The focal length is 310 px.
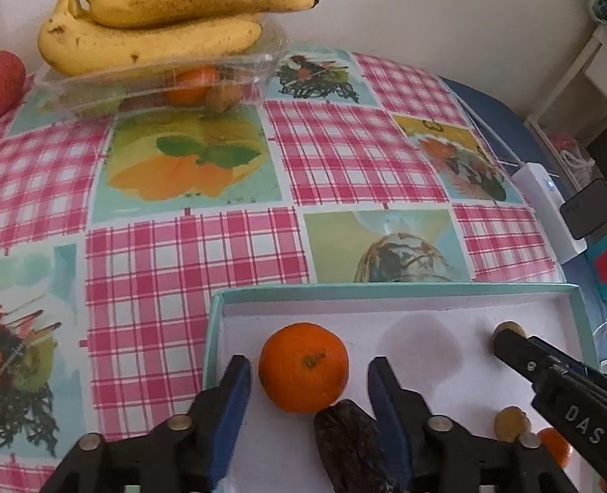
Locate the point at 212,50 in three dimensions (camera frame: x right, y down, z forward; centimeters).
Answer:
(-6.2, -13.7, 18.0)

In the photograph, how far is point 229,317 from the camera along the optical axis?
147 mm

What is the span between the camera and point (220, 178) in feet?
0.60

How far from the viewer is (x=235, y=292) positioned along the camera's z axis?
126 millimetres

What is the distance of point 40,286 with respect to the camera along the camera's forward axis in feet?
0.42

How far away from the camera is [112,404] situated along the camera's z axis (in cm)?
11.5

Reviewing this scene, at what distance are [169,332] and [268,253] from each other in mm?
67

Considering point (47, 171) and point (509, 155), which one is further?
point (509, 155)

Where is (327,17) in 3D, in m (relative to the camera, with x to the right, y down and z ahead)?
(0.028, -0.273, 0.296)

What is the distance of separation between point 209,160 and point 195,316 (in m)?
0.10

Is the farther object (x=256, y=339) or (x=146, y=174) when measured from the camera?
(x=146, y=174)

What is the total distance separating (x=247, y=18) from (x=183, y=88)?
77 mm

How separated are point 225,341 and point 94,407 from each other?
77 mm

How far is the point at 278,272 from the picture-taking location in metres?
0.17

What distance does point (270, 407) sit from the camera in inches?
5.15

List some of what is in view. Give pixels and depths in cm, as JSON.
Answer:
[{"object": "white tray", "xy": [403, 290], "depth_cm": 15.2}, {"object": "orange mandarin", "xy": [304, 373], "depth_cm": 11.4}, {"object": "dark brown fruit", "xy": [354, 455], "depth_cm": 10.6}]

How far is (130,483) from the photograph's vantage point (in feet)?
0.18

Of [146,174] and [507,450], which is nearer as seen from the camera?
[507,450]
